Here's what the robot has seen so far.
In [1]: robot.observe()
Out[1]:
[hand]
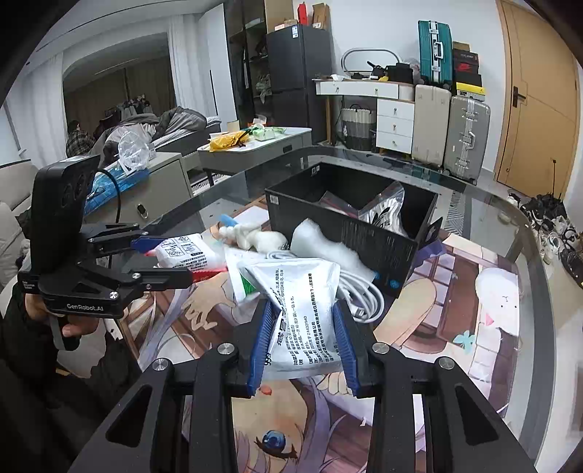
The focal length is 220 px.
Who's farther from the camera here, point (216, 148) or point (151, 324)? Point (216, 148) is deeper.
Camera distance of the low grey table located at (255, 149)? Somewhere near 41.6 inches.
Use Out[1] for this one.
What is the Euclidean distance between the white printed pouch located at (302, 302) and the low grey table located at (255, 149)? Looks like 43.9 inches.
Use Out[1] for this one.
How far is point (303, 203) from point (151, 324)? Close to 8.6 inches.
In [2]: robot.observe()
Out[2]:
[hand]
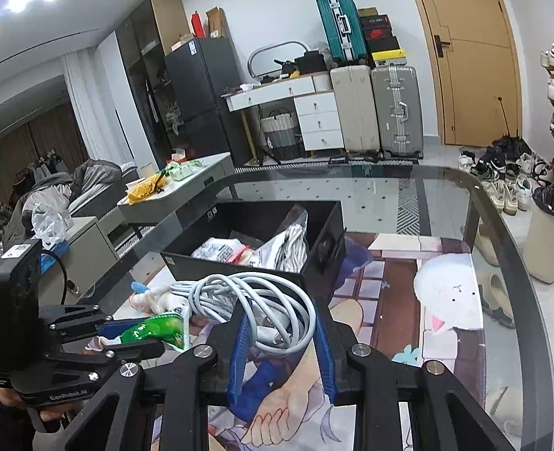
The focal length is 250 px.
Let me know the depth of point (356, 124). Close to 70.1 inches.
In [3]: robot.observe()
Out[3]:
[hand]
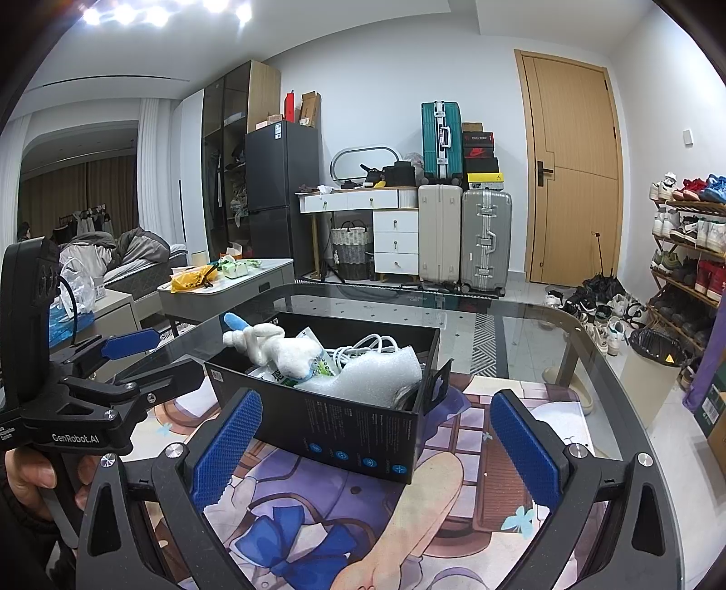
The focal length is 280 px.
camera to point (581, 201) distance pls Estimated at 68.6 inches.
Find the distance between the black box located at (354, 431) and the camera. It's roughly 6.7 inches from the lens.
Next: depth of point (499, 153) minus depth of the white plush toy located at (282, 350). I'd say 65.1 inches.
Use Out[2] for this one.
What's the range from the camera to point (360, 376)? It's 2.7 inches away.
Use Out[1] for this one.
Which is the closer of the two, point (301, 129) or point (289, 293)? It looks like point (289, 293) is nearer.
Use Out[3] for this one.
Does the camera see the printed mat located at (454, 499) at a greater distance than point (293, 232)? no
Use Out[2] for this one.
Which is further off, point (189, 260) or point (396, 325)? I'd go with point (189, 260).
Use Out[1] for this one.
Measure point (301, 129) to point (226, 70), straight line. I get 85.9 inches.
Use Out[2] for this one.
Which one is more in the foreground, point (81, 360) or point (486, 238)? Point (81, 360) sits closer.
